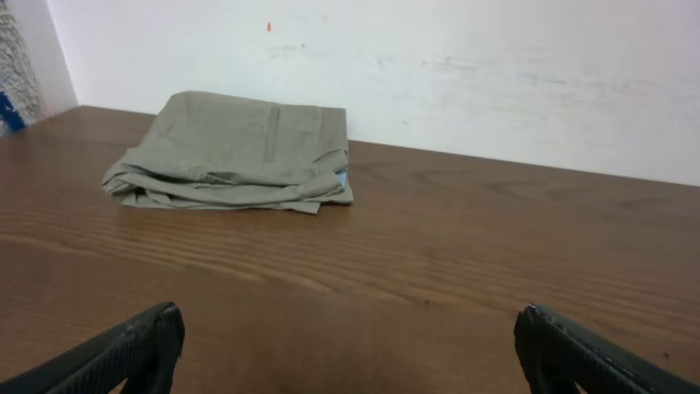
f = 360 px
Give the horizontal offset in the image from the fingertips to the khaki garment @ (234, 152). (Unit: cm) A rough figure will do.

Something like 16 cm to the left.

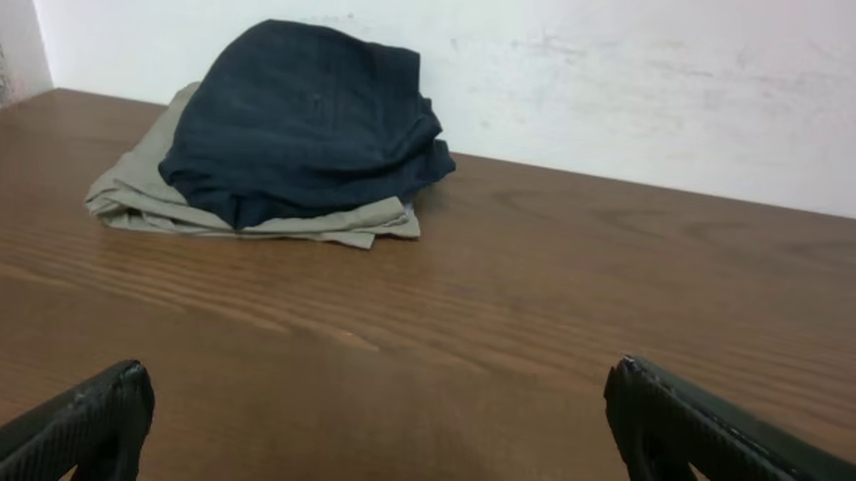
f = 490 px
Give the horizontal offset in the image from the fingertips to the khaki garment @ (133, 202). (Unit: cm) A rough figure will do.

Something like 20 cm to the left.

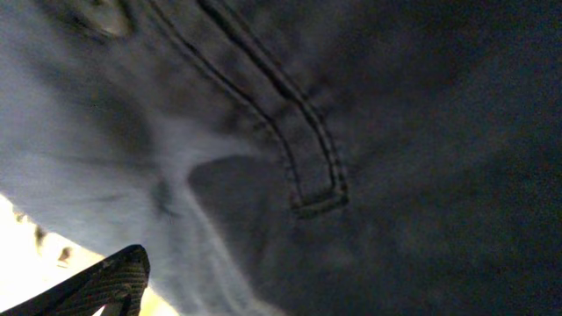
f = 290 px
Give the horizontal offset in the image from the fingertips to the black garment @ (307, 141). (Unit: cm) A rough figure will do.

Something like 1 cm to the right.

